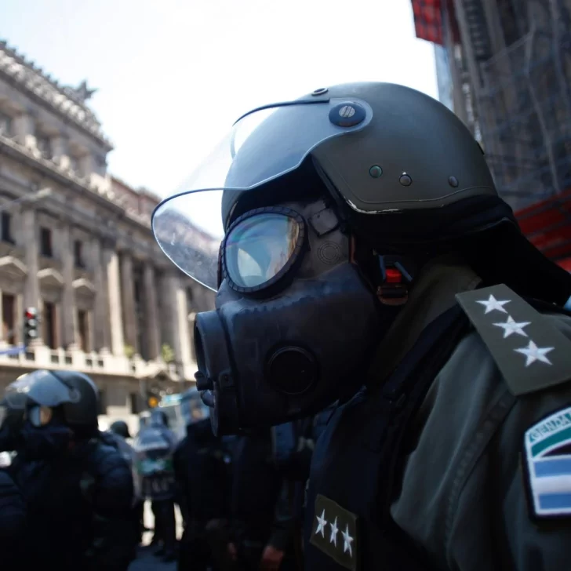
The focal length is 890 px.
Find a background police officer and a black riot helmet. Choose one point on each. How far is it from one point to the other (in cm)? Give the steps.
Background police officer: pixel (69, 477), depth ≈ 300.0 cm
Black riot helmet: pixel (59, 394), depth ≈ 310.4 cm
Gap in the image plane ≈ 27.2 cm
Depth gap = 310.4 − 300.0 = 10.4 cm
Distance = √(gap in the image plane² + depth gap²) = √(27.2² + 10.4²) = 29.1 cm
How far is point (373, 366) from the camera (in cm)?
177.5
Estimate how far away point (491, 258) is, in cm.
183.6
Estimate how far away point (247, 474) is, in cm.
300.2
